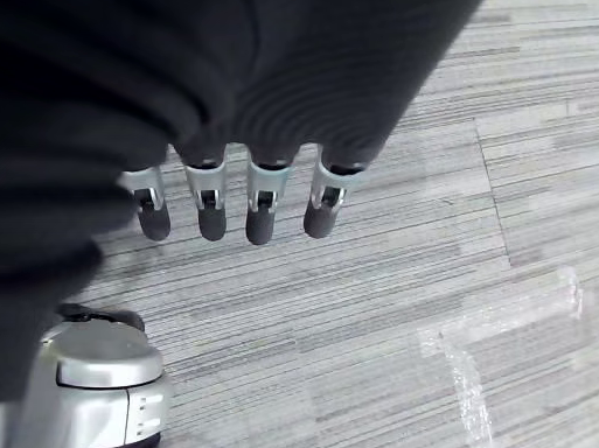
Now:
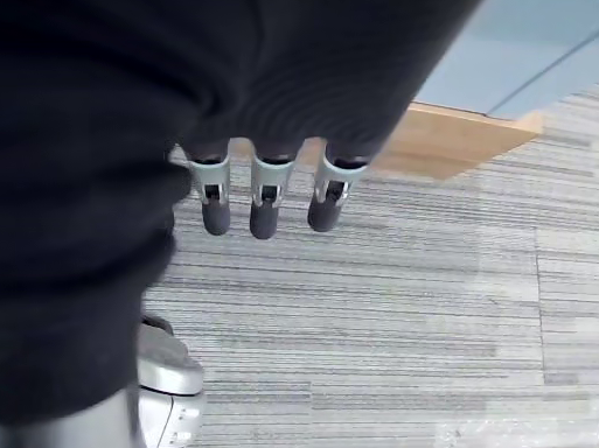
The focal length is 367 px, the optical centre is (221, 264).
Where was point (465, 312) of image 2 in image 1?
[423, 220]
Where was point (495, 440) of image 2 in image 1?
[476, 331]
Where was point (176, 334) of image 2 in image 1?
[147, 321]
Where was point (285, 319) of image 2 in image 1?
[252, 276]
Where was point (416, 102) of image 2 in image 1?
hidden
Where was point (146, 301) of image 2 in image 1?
[108, 298]
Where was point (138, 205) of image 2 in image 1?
on the gripper
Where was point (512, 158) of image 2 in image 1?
hidden
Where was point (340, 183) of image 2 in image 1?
on the gripper
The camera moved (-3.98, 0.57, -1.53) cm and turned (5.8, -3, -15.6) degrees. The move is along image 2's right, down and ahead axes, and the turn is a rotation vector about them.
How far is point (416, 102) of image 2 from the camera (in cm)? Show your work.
Match in image 1: hidden, so can't triangulate
Depth by eye ~ 45.0 cm
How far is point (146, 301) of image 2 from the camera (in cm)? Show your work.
Match in image 1: (108, 298)
Lens distortion: small
With the camera's turn undone = (108, 298) rotated by (-5.8, 3, 15.6) degrees = (118, 306)
Shift in x = 118 - 146 = -28 px
Pixels from centre = 118 - 221 = -103 px
Depth = (focal length * move right - pixels from centre * move ahead) / shift = (367 * (-3.98) - (-103) * (-1.53)) / (-28) = (-1460.66 - 157.59) / (-28) = -1618.25 / (-28) = 57.8 cm
